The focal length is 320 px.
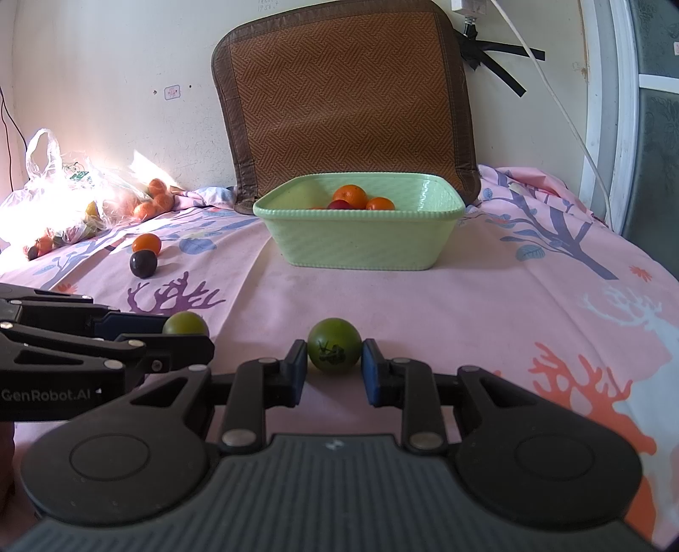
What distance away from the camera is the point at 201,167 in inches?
20.25

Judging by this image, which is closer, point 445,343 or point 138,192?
point 445,343

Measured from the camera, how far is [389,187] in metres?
0.364

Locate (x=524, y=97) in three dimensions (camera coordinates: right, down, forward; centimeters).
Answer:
(32.2, -29.5, 39.9)

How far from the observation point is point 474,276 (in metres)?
0.235

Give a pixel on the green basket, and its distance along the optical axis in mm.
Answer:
(365, 242), 238 mm

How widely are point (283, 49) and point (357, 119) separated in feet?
0.537

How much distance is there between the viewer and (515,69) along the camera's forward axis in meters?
0.379

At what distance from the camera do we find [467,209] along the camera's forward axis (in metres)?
0.402

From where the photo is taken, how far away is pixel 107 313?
0.142 m

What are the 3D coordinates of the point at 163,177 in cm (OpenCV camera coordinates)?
(-32.4, -18.4, 52.6)

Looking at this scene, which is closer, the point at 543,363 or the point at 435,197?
the point at 543,363

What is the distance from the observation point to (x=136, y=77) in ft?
1.397

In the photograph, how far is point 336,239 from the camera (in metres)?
0.240

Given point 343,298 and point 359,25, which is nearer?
point 343,298

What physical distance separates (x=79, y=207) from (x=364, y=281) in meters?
0.512

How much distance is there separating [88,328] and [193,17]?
53.9 centimetres

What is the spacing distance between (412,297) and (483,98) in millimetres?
404
